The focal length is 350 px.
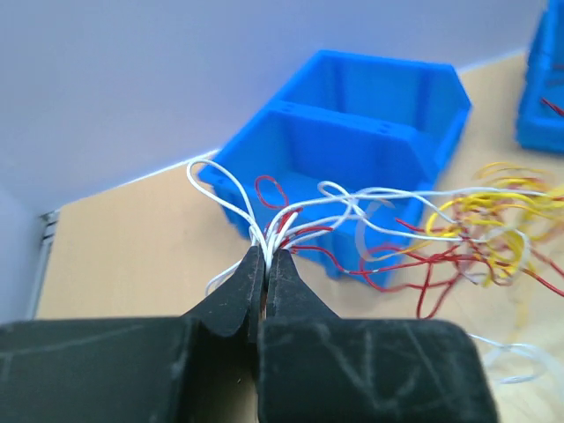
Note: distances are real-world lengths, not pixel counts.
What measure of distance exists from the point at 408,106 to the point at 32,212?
66.3cm

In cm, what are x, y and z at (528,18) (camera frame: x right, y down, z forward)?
(42.8, -34.7, 60.0)

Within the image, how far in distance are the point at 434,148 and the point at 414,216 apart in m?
0.181

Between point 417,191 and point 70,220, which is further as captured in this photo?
point 70,220

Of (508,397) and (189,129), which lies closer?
(508,397)

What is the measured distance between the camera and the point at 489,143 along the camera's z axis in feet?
1.644

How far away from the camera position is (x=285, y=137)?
1.606 ft

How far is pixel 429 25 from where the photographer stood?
0.560 meters

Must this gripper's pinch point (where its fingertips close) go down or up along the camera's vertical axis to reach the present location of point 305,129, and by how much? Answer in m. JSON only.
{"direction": "up", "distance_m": 0.131}

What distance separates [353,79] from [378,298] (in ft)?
1.118

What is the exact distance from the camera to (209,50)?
1.643ft

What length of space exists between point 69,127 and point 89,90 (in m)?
0.073

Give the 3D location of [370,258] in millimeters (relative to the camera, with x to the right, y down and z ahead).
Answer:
(86, 42, 343)

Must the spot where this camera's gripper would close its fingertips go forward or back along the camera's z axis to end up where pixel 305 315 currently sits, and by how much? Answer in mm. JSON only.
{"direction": "back", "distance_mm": 72}

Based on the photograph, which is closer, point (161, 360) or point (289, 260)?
point (161, 360)

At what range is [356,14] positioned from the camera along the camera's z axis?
51.8 cm

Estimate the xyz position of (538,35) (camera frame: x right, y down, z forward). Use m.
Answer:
(0.377, -0.269, 0.508)

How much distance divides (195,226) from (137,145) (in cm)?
18.8

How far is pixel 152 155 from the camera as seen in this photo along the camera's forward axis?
0.598 meters

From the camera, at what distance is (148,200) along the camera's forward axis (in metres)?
0.568

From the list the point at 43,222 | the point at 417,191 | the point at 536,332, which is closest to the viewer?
the point at 536,332

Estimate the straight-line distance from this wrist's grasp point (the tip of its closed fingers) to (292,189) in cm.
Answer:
36.9

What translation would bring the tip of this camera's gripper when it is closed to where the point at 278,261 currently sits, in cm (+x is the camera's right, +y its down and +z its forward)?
(0.4, 0.0, -2.6)

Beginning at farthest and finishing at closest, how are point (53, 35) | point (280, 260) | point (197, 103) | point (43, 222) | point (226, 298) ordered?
point (43, 222), point (197, 103), point (53, 35), point (280, 260), point (226, 298)

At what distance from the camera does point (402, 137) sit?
1.251 feet

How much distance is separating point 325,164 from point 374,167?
0.075 meters

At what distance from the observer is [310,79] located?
1.718ft
